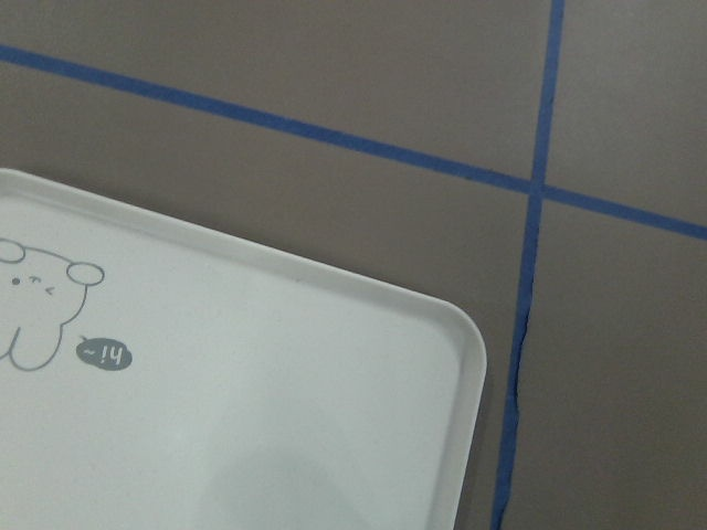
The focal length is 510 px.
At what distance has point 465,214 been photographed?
32.6 centimetres

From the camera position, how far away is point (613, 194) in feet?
1.138

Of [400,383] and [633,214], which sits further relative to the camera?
[633,214]

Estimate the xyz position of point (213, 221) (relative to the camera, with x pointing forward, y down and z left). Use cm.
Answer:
(29.8, -2.7, 8.1)

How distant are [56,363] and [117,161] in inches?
4.57

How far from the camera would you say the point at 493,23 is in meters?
0.354

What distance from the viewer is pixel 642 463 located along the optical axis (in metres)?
0.317

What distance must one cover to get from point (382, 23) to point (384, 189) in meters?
0.115

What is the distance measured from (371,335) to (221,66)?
18.7cm

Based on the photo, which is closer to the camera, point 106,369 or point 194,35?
point 106,369

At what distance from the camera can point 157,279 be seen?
28.4 cm

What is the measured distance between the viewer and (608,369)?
32.4 centimetres

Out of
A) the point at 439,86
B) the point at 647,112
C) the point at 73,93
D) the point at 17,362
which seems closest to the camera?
the point at 17,362

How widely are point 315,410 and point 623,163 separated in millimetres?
264

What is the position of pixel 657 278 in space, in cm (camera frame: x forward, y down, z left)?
(34.1, 0.7, -20.2)

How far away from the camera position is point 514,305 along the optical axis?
0.320 metres

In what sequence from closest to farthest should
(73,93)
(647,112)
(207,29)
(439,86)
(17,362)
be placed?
(17,362)
(73,93)
(207,29)
(439,86)
(647,112)

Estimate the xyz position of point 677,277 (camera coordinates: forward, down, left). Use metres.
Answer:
(0.344, 0.007, -0.217)

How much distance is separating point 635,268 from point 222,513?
0.966ft

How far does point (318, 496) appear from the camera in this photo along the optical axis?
0.278 meters

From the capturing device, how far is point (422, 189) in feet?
1.062

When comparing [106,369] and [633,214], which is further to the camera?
[633,214]

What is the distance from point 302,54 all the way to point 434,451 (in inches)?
10.02
